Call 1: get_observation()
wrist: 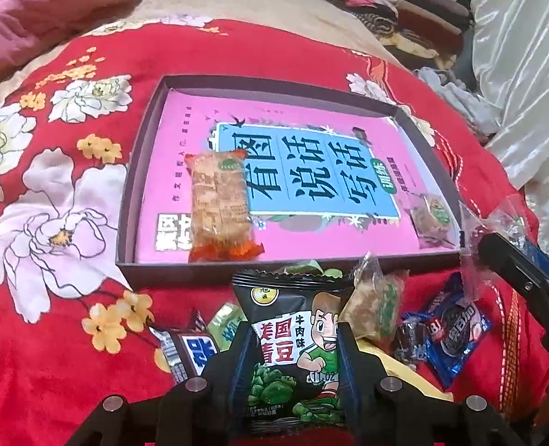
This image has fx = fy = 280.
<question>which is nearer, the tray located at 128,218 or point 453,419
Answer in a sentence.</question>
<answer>It looks like point 453,419 is nearer.</answer>
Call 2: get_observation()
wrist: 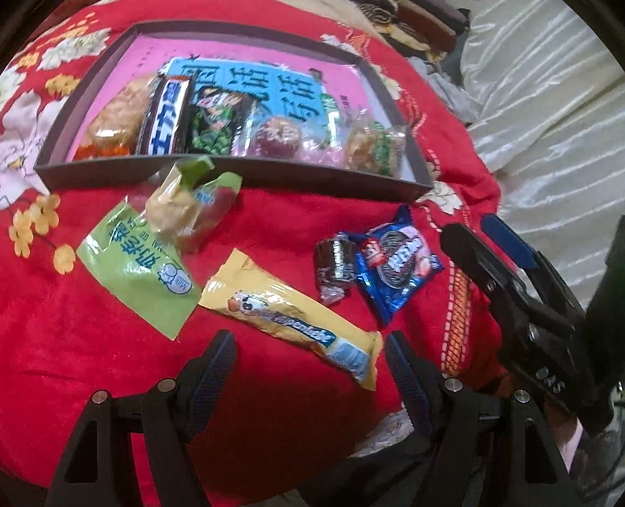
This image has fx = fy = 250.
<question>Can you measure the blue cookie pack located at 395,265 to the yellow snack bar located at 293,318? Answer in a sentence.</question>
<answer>It comes to 3.3 inches.</answer>
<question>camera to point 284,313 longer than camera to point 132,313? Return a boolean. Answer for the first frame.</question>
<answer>false</answer>
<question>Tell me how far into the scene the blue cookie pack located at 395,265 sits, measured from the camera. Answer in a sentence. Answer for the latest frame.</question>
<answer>The blue cookie pack located at 395,265 sits about 6.6 inches away.</answer>
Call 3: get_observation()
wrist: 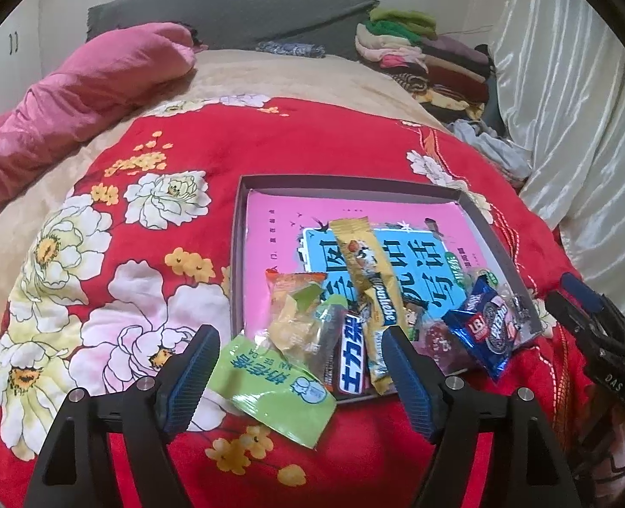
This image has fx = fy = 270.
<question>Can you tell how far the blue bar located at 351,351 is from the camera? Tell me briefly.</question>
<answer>About 6.5 inches from the camera.</answer>
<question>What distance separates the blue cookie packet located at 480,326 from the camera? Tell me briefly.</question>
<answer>Depth: 6.1 inches.</answer>
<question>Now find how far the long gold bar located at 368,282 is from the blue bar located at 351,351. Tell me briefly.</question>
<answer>Somewhere around 1.9 inches.</answer>
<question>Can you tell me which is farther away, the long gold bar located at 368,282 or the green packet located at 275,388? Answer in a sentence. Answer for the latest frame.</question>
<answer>I think the long gold bar.</answer>
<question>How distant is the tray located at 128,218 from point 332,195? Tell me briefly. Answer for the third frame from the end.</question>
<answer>Roughly 6.5 inches.</answer>
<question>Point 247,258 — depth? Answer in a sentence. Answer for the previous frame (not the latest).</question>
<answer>It's 5.6 inches away.</answer>
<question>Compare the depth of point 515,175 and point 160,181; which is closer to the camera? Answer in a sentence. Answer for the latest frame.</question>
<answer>Point 160,181 is closest.</answer>
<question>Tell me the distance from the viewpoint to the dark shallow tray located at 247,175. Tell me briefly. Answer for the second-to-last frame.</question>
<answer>Maybe 5.5 inches.</answer>
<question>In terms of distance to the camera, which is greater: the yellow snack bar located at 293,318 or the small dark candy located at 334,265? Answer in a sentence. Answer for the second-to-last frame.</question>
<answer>The small dark candy is further.</answer>
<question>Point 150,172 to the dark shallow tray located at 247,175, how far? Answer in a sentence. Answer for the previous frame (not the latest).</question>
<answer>I'd say 2.2 inches.</answer>
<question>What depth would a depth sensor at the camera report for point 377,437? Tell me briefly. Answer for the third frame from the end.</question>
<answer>Looks like 2.2 inches.</answer>
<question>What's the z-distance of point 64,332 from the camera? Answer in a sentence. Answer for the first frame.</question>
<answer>I'd estimate 4.8 inches.</answer>
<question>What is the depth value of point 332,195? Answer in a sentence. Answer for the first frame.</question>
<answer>That's 9.6 inches.</answer>
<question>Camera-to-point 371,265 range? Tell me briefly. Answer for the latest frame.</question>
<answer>6.2 inches or so.</answer>
